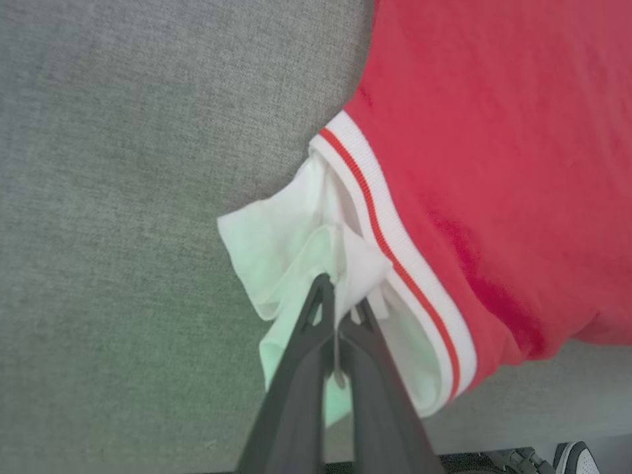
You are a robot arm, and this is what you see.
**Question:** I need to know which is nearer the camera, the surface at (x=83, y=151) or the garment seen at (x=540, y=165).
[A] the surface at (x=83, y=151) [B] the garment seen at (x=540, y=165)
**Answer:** A

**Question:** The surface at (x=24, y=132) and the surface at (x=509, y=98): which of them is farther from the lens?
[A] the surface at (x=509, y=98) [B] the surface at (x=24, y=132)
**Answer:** A

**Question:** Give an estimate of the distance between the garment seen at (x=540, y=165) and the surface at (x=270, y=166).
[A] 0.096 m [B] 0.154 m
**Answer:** B

